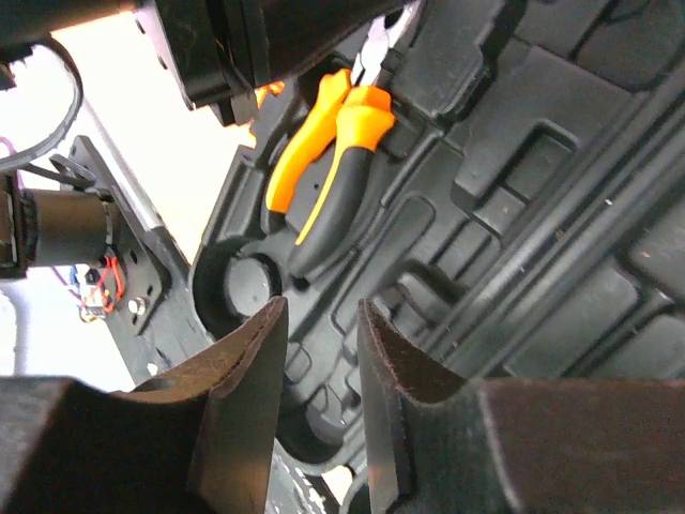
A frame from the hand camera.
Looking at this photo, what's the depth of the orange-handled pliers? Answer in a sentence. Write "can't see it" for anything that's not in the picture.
The camera is 19.1 centimeters from the orange-handled pliers.
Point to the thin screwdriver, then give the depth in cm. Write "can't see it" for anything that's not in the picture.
can't see it
